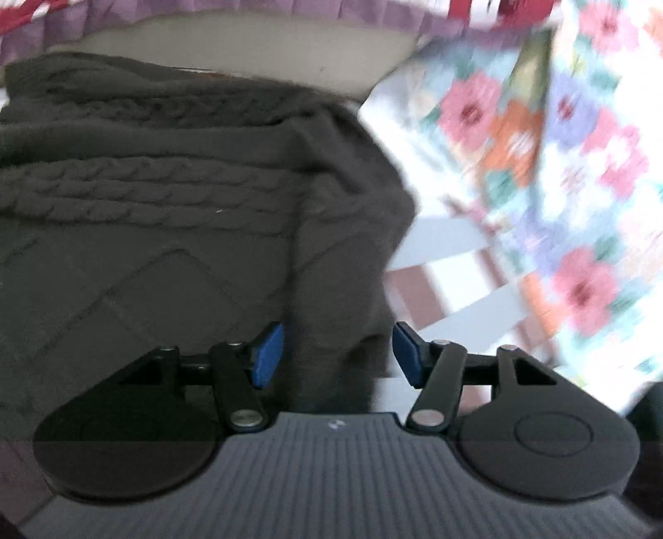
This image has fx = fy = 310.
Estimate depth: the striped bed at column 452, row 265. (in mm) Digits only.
393
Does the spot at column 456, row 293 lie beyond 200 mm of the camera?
Yes.
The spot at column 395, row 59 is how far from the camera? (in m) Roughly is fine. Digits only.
0.45
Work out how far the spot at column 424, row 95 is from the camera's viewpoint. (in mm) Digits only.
474
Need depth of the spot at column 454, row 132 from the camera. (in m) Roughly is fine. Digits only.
0.54
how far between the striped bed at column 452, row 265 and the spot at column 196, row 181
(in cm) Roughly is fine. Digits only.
32
